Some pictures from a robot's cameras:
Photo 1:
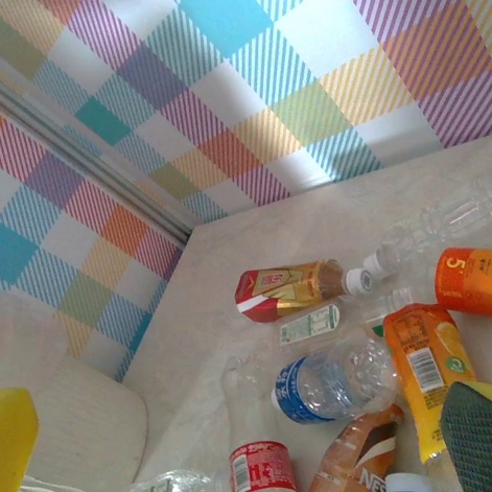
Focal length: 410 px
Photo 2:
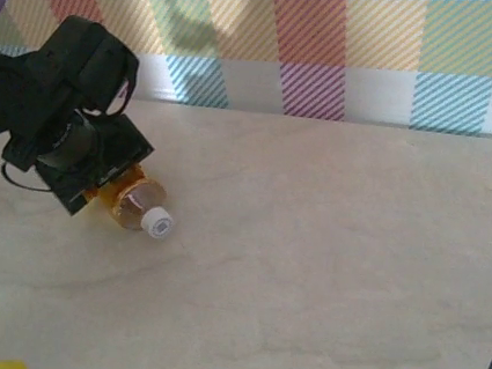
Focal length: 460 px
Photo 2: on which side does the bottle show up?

left

